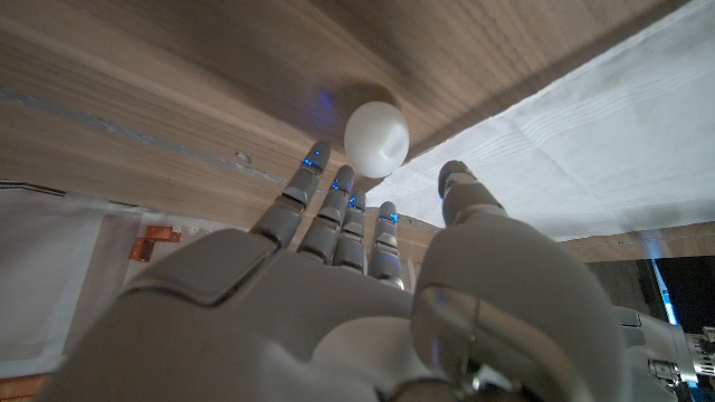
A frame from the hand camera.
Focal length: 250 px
Could you estimate how far point column 93, row 66 is from the camera?
=> I'd estimate 150 mm.
Please compute the straight-line distance between point column 631, row 32 and the toy egg seen at column 374, row 139.
=> Best guess: 127 mm.
which of point column 216, row 72 and point column 187, row 114 does the camera see from farther away
=> My answer is point column 187, row 114.
the depth at point column 514, row 68?
=> Depth: 136 mm.
What's the depth to the toy egg seen at column 374, row 139?
=> Estimated at 147 mm.
Determine whether point column 560, row 72 is positioned at a distance of less than 60 mm from the camera.
=> no
